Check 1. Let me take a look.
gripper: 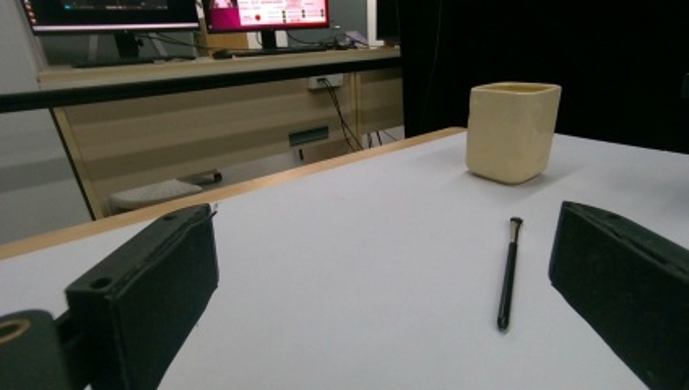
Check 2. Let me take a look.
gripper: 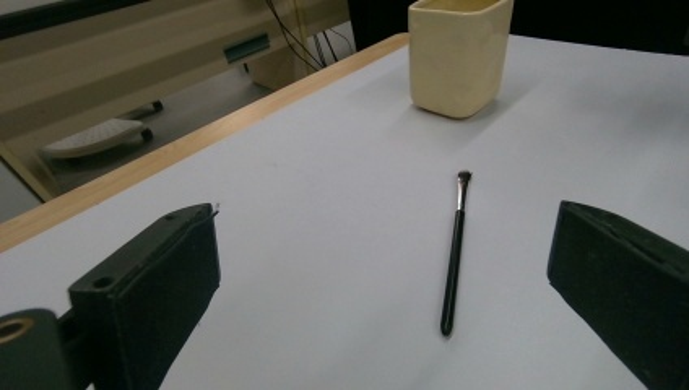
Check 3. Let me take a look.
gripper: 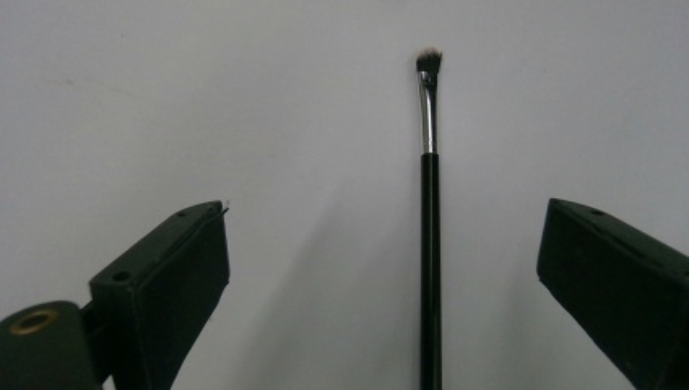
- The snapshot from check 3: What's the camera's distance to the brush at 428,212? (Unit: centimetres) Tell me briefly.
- Looks like 14.0 cm.
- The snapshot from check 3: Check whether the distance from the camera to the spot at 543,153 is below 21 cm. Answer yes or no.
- Yes.
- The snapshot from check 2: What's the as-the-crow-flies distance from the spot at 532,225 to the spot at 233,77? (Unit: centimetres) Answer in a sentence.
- I'd say 227.5 cm.
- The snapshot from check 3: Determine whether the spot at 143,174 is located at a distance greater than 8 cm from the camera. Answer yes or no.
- Yes.
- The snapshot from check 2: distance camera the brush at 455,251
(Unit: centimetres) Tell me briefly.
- Estimated at 24.6 cm.
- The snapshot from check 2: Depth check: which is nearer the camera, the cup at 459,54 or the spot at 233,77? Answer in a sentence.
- It looks like the cup at 459,54 is nearer.
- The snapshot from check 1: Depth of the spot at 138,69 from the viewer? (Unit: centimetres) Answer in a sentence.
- The spot at 138,69 sits about 117.7 cm away.
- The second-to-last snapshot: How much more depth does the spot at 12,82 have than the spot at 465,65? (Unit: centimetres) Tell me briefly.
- About 69.8 cm further away.
